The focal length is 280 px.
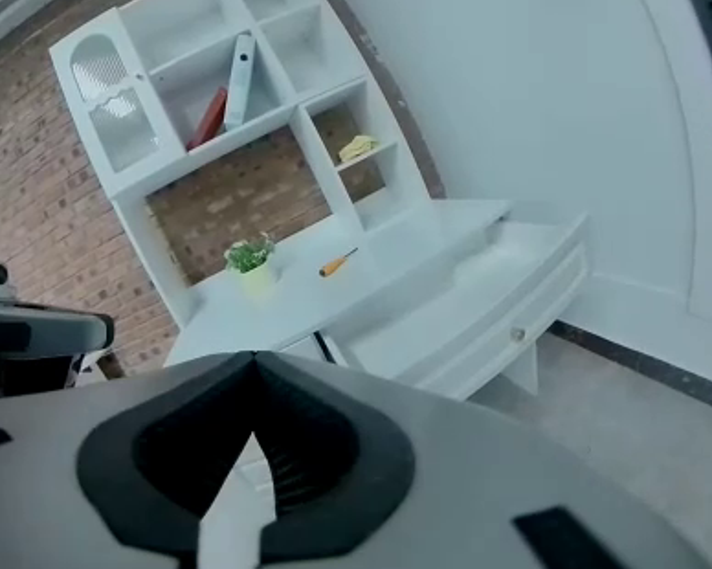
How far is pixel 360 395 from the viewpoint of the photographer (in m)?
0.084

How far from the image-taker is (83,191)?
2.464ft

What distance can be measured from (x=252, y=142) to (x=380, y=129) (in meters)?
0.527

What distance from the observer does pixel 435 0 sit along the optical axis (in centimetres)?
67.6

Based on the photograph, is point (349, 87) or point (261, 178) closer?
point (349, 87)

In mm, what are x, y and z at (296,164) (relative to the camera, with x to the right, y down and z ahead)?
(-234, -507, 1082)

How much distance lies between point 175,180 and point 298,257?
61.3cm

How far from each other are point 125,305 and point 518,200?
167.3 cm

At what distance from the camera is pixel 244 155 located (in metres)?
0.988

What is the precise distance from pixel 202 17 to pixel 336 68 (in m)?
0.627

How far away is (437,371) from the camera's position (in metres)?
0.466

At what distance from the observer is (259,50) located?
665 mm

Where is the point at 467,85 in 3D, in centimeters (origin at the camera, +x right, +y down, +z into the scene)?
(45.2, -67.5, 86.7)

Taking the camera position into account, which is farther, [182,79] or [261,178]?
[261,178]

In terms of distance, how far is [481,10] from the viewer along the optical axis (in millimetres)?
609

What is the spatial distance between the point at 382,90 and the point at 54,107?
1588mm

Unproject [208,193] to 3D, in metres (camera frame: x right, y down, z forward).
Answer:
(-0.595, -0.365, 0.978)

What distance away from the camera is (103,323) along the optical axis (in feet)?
0.449

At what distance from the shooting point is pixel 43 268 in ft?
2.484

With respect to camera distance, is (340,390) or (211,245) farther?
(211,245)

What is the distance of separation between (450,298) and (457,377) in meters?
0.268
